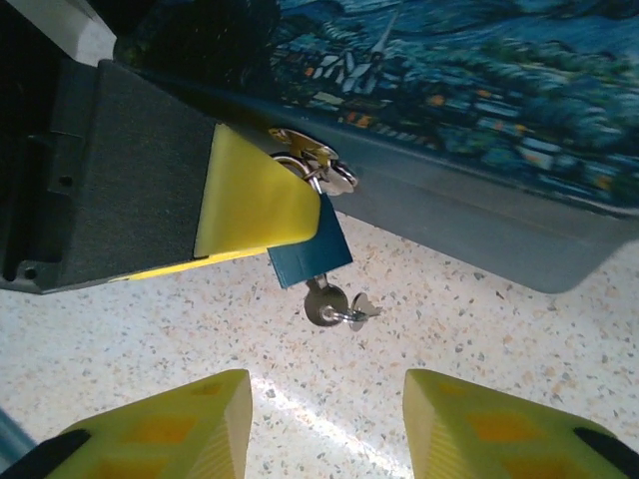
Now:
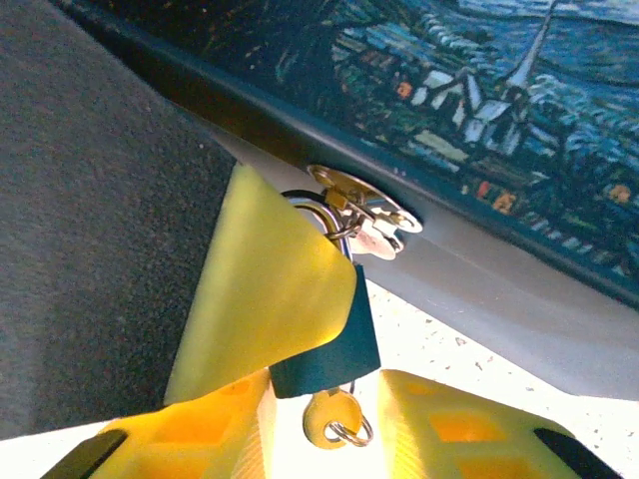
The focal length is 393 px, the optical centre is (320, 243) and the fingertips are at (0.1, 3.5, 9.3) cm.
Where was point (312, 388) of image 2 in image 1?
[303, 275]
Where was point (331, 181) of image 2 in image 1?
[287, 138]
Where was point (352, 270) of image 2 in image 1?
[315, 194]
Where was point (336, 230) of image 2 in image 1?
[307, 173]
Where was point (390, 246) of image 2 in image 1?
[348, 181]
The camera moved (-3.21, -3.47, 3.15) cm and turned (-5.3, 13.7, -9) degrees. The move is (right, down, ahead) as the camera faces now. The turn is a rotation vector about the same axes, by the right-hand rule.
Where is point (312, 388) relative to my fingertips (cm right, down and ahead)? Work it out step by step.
In image 1: (303, 275)
Lens distortion: small
With the camera's turn undone = (303, 275) rotated by (5.3, -13.7, 9) degrees = (204, 228)
Parallax in y = 228 - 388 = -160 px
Pixels from centre = 228 - 243 = -15 px
Depth = (focal length × move down - pixels from centre × move ahead) / parallax = (393 × (-3.47) - (-15) × 3.15) / (-160) = (-1363.71 - (-47.25)) / (-160) = -1316.46 / (-160) = 8.2 cm
Right of the camera = (x - centre x) × depth / focal length = (312 - 320) × 8.2 / 393 = -0.2 cm
Down from the camera = (y - centre y) × depth / focal length = (388 - 243) × 8.2 / 393 = 3.0 cm
From the fingertips = (right, down, depth) - fingertips = (-0.2, 3.0, 8.2) - (0.1, 3.5, 9.3) = (-0.3, -0.5, -1.1) cm
Would the fingertips close on that exact spot? yes
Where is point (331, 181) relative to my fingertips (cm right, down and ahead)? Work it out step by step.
In image 1: (287, 138)
Lens distortion: small
With the camera's turn undone = (287, 138) rotated by (5.3, -13.7, 9) degrees = (208, 80)
Parallax in x = 208 - 331 = -123 px
Pixels from centre = 208 - 320 = -112 px
Depth = (focal length × move right - pixels from centre × move ahead) / parallax = (393 × (-3.21) - (-112) × 3.15) / (-123) = (-1261.53 - (-352.8)) / (-123) = -908.73 / (-123) = 7.4 cm
Right of the camera = (x - centre x) × depth / focal length = (331 - 320) × 7.4 / 393 = 0.2 cm
Down from the camera = (y - centre y) × depth / focal length = (181 - 243) × 7.4 / 393 = -1.2 cm
From the fingertips = (right, down, depth) - fingertips = (0.2, -1.2, 7.4) - (0.1, 3.5, 9.3) = (0.1, -4.7, -1.9) cm
Would the fingertips close on that exact spot? no
